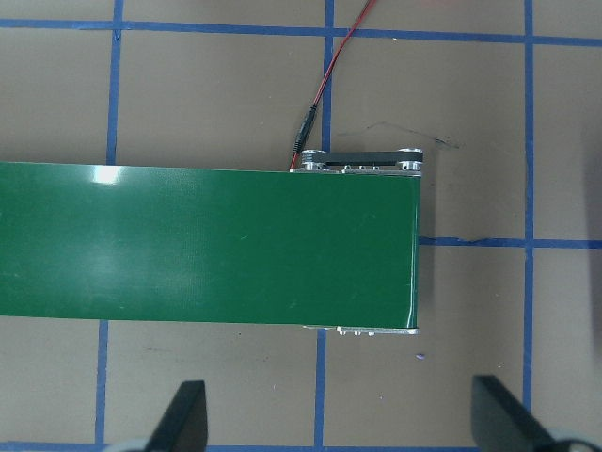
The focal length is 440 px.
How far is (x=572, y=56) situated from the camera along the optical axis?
1.691 feet

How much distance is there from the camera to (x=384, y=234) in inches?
16.93

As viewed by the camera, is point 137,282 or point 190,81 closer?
point 137,282

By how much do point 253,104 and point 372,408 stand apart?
374mm

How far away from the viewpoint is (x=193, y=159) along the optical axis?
1.631ft

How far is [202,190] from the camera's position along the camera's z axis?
42.6cm

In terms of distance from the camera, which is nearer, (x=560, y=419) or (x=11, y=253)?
(x=11, y=253)

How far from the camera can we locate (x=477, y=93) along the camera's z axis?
510mm

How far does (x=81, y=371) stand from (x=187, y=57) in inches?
14.76

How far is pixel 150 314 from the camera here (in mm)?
420

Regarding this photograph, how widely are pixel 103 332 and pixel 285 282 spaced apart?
22.6 cm

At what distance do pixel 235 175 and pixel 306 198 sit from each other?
73 mm

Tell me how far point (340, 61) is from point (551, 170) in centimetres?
27.9

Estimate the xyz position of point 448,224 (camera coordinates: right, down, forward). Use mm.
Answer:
(166, -1, 505)

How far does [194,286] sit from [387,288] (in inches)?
7.43

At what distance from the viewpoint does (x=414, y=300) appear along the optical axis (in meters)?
0.429

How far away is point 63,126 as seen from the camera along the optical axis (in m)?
0.493

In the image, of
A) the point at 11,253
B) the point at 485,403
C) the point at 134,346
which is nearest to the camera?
the point at 485,403

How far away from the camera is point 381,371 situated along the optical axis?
498 millimetres

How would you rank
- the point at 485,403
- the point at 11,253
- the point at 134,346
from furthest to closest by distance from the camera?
the point at 134,346
the point at 11,253
the point at 485,403

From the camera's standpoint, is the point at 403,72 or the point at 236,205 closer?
the point at 236,205

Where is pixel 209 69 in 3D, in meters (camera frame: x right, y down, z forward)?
(-0.110, -0.180, 0.500)

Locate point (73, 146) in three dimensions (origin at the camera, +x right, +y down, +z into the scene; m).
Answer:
(-0.262, -0.090, 0.493)
